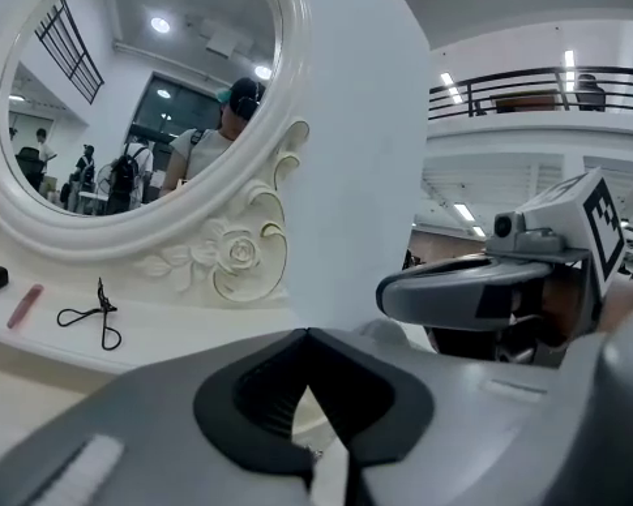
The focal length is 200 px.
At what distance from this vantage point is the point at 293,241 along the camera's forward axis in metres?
0.376

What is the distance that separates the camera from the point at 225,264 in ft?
0.829

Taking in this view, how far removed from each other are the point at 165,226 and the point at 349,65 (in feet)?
1.703

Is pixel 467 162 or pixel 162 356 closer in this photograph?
pixel 162 356

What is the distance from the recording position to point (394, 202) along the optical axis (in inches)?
22.16

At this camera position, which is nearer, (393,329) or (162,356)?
(162,356)

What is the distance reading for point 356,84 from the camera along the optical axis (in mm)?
380

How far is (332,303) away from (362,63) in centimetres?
62.8

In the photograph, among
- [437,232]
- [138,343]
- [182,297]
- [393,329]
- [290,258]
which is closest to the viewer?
[138,343]

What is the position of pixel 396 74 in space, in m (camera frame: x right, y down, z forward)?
(0.262, -0.562, 0.461)

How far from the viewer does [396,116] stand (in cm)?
49.7

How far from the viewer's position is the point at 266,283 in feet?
1.038

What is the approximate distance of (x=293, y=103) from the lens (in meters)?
0.255

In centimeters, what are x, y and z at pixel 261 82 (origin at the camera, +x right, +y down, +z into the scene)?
(-8.6, -27.0, 24.1)

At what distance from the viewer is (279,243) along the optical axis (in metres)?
0.311

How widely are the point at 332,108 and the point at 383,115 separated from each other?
0.198 meters

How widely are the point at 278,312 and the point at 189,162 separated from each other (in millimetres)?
278
